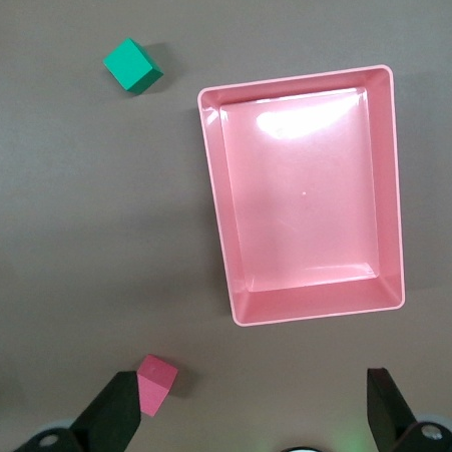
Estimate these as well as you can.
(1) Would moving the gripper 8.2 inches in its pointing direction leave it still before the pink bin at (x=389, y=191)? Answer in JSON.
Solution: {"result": true}
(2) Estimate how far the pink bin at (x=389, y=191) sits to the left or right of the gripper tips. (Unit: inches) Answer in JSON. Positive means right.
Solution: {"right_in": 6.5}
